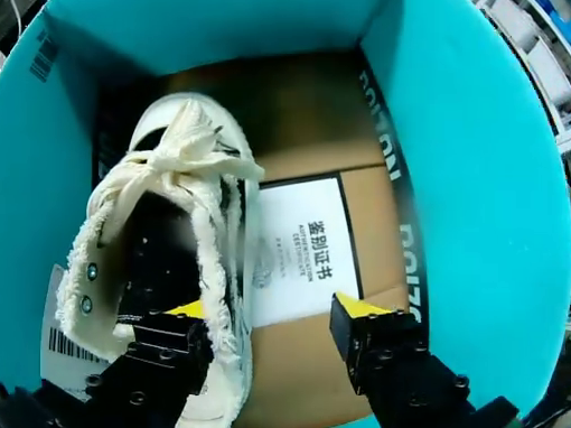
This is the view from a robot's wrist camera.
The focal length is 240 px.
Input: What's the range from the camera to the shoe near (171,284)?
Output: 0.110 m.
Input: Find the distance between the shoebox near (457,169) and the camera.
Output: 0.123 m.
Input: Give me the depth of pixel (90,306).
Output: 0.081 m.
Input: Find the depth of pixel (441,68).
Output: 0.111 m.
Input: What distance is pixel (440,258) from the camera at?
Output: 0.146 m.
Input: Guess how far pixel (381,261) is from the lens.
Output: 0.190 m.
